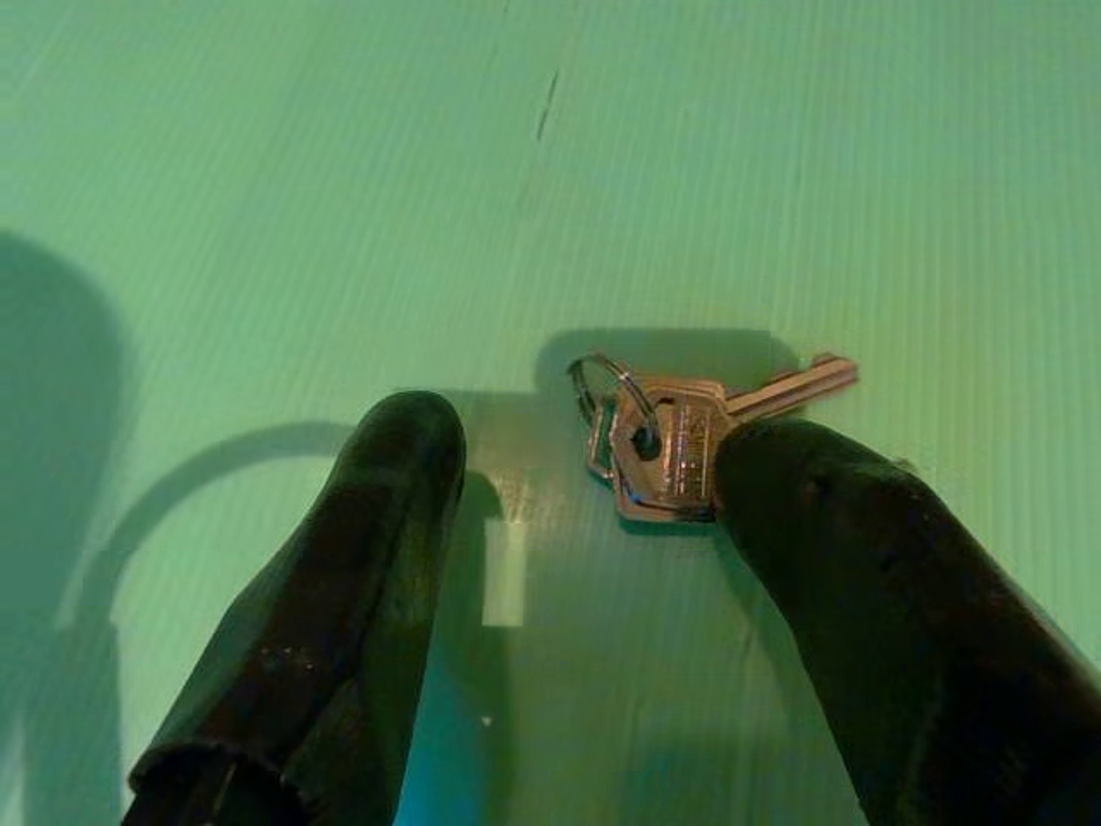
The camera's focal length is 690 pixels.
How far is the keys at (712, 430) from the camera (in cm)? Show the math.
Actual size ≈ 2.2 cm
Opposite edges: (711, 519), (713, 381)
Size in pixels = sqrt((713 - 711)^2 + (519 - 381)^2) = 138 px
Distance from the camera = focal length * actual size / size in pixels = 690 * 2.2 / 138 = 11.0 cm
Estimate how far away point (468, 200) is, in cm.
13.4
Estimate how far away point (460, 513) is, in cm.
11.0
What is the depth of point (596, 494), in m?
0.110
